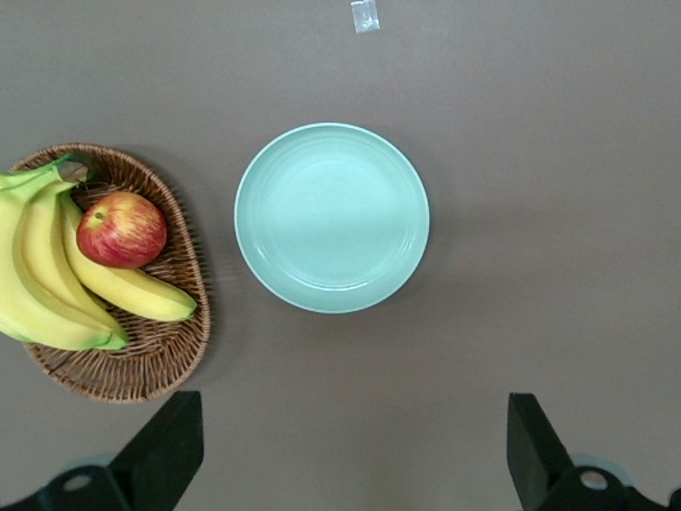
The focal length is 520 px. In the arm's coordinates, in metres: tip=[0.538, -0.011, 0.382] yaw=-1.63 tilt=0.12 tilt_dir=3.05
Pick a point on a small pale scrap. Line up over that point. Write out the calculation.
Small pale scrap: pixel (365, 15)
Going straight down, the gripper lands at: (380, 191)
Offset right in the picture ≈ -0.010 m
Offset up in the picture ≈ 0.177 m
Picture right, in the arm's axes = (cos(yaw), sin(yaw)) = (cos(-1.63), sin(-1.63)) = (-0.059, -0.998)
Picture up, in the arm's axes = (-sin(yaw), cos(yaw)) = (0.998, -0.059)
Move = offset right × picture right + offset up × picture up = -0.010 × (-0.059, -0.998) + 0.177 × (0.998, -0.059) = (0.177, 0.000) m
New position = tip + move = (0.538, -0.011) + (0.177, 0.000) = (0.715, -0.011) m
Length of the move = √(0.177² + 0.000²) = 0.177 m
Lined up already (within 0.02 m)? 0.177 ≥ 0.02, so no
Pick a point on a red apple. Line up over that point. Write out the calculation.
Red apple: pixel (121, 230)
Going straight down, the gripper lands at: (380, 191)
Offset right in the picture ≈ -0.239 m
Offset up in the picture ≈ -0.019 m
Picture right, in the arm's axes = (cos(yaw), sin(yaw)) = (cos(-1.63), sin(-1.63)) = (-0.059, -0.998)
Picture up, in the arm's axes = (-sin(yaw), cos(yaw)) = (0.998, -0.059)
Move = offset right × picture right + offset up × picture up = -0.239 × (-0.059, -0.998) + (-0.019) × (0.998, -0.059) = (-0.005, 0.240) m
New position = tip + move = (0.538, -0.011) + (-0.005, 0.240) = (0.533, 0.229) m
Length of the move = √((-0.005)² + 0.240²) = 0.240 m
Lined up already (within 0.02 m)? 0.240 ≥ 0.02, so no
